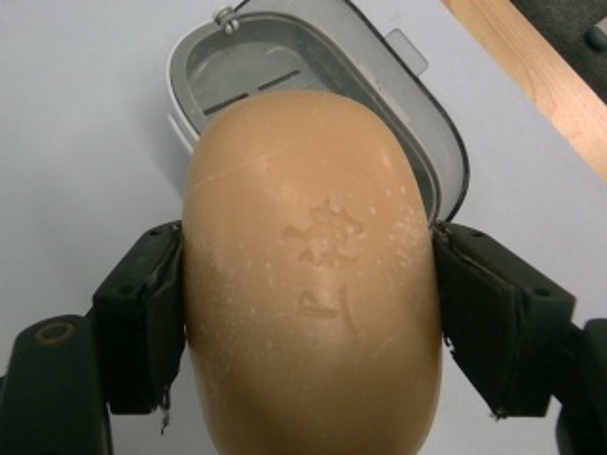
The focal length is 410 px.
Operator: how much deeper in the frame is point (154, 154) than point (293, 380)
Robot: 125 millimetres
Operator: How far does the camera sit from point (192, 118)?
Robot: 148 millimetres
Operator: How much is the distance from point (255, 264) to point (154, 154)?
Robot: 144 millimetres
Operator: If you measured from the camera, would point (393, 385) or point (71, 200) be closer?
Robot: point (393, 385)
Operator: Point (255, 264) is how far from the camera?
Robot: 77 millimetres
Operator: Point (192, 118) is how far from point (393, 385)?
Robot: 114 millimetres
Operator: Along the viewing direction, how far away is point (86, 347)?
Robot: 62 millimetres
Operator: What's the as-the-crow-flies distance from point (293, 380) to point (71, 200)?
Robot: 161 millimetres
